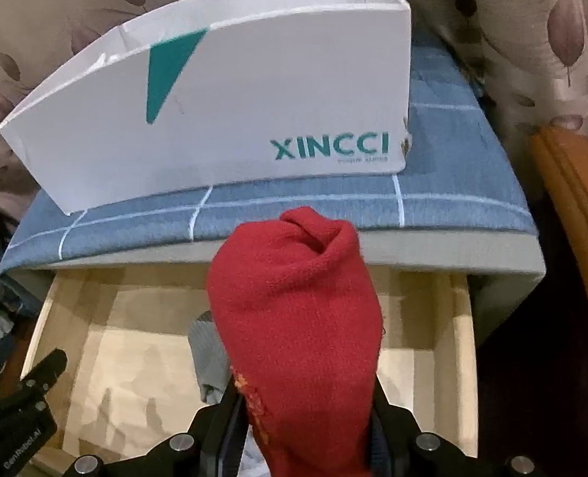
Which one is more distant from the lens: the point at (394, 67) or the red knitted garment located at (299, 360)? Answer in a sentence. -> The more distant is the point at (394, 67).
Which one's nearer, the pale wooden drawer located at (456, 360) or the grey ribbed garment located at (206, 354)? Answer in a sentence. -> The pale wooden drawer is closest.
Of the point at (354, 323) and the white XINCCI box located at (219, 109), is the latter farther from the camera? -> yep
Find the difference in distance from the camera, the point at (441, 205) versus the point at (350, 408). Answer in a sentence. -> Depth difference is 101 mm.
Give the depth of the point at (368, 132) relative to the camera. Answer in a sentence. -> I'd estimate 184 mm.
